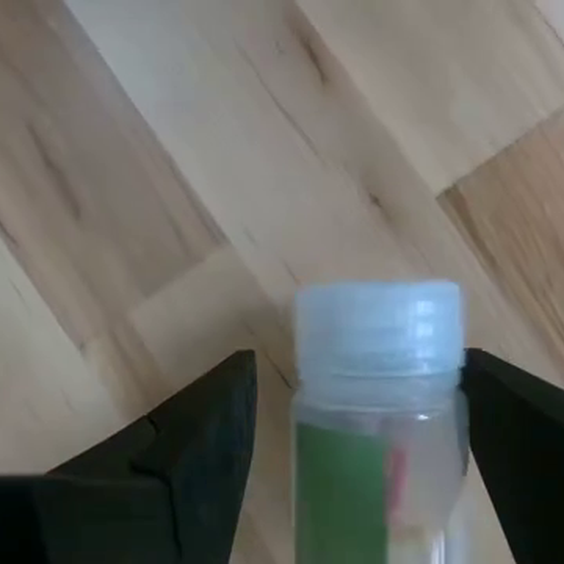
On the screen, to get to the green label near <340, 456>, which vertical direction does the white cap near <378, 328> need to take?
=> down
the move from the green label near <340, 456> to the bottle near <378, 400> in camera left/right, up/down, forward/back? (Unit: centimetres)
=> 0.7 cm right, then 1.1 cm up, then 0.1 cm back
